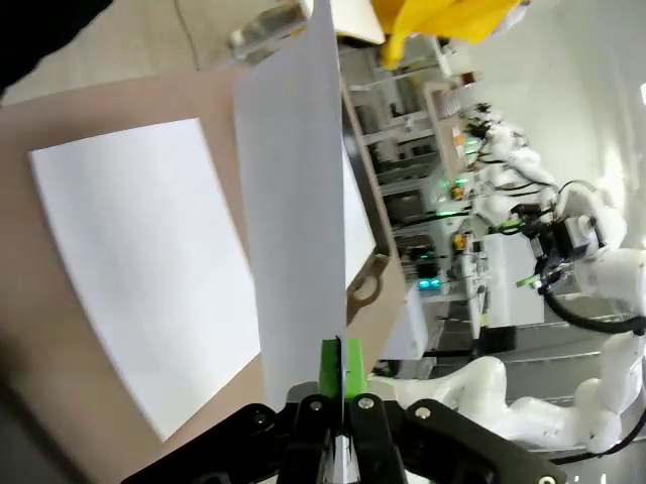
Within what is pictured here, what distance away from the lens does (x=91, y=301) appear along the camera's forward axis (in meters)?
0.26

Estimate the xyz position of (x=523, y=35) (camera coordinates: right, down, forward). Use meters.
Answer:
(2.091, -2.431, 3.014)

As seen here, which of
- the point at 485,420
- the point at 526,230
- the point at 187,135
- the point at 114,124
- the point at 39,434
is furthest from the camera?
the point at 485,420

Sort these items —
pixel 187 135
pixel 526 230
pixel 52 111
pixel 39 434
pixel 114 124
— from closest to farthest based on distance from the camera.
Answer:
pixel 39 434 < pixel 52 111 < pixel 114 124 < pixel 187 135 < pixel 526 230

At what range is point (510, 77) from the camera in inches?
129.88

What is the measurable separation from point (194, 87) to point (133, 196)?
16.6cm

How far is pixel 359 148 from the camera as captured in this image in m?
0.70

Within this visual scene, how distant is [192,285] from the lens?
35.6cm

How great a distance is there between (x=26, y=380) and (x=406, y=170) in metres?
2.23

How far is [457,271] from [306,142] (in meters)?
2.31

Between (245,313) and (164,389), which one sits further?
(245,313)

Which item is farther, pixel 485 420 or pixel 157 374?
pixel 485 420

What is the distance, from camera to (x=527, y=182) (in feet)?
6.30

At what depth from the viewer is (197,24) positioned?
145.4 cm

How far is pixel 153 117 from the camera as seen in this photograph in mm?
330

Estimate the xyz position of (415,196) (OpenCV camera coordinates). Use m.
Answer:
(0.541, -0.409, 2.234)

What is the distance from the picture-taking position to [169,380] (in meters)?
0.31

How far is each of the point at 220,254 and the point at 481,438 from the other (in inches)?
14.08

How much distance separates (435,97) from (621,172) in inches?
107.10

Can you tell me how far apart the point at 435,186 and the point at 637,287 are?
179.9 centimetres

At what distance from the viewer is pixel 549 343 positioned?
282.3 cm

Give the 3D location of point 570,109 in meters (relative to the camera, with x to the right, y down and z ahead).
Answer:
(2.613, -1.642, 3.106)

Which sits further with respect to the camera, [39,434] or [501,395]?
[501,395]
